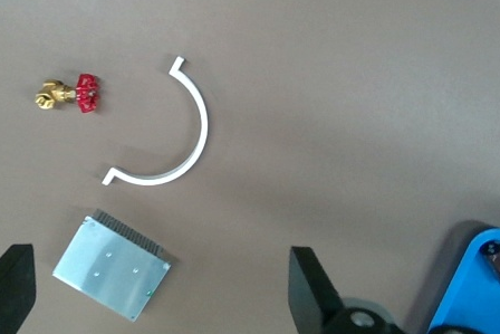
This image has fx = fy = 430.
The camera depth at the grey box at (112, 268) is 57.9 cm.
For the grey box at (112, 268), the width is 13.1 cm.
